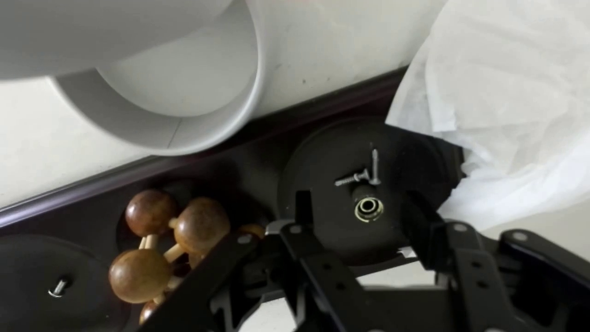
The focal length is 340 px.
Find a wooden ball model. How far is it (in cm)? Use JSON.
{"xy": [152, 209], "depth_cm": 15.8}
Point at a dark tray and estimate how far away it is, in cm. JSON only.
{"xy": [232, 172], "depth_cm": 17.2}
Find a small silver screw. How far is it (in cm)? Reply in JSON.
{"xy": [374, 181], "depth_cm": 17.7}
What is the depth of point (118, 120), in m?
0.149
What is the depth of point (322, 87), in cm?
16.3
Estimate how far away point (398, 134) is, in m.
0.167
